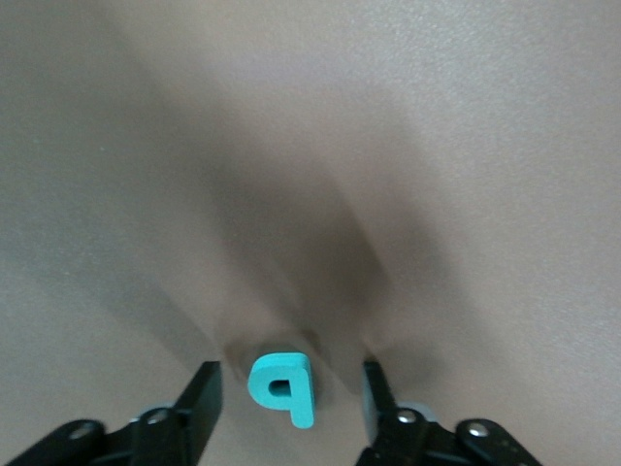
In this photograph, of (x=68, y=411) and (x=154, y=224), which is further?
(x=68, y=411)

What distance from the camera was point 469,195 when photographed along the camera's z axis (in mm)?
125

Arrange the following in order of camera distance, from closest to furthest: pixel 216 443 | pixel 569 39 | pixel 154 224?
pixel 569 39 < pixel 154 224 < pixel 216 443

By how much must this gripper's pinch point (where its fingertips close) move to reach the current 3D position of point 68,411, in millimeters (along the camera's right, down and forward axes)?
(-106, 20, 12)

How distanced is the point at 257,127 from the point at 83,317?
11.0cm

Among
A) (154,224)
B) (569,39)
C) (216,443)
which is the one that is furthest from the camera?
(216,443)

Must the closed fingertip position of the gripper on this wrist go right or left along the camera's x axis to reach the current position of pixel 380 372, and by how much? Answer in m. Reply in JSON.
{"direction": "right", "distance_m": 0.036}

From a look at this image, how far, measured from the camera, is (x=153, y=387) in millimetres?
166

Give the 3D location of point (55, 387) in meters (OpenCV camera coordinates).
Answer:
(-0.119, 0.069, 0.172)

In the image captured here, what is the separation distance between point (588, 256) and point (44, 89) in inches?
7.68

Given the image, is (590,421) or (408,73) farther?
(590,421)

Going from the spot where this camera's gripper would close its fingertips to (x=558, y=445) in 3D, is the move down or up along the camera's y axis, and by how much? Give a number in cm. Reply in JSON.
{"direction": "down", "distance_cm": 2.4}

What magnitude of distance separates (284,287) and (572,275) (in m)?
0.10

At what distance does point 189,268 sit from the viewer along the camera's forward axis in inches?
5.69

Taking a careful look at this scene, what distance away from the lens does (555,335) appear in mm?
139

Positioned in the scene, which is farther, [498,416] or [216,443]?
[216,443]

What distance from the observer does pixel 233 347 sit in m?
0.15

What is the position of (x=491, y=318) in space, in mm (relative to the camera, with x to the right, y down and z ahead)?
(66, 30, 139)

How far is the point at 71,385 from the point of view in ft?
0.56

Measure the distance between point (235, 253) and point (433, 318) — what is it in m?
0.08

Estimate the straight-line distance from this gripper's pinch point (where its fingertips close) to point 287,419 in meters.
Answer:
0.02

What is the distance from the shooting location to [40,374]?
170mm

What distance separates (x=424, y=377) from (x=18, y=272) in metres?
0.17

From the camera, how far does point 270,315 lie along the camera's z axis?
148 mm

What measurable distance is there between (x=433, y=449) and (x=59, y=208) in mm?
153

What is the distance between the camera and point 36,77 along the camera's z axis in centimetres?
12.6

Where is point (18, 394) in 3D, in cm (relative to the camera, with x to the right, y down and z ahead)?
(-13.8, 7.4, 17.6)
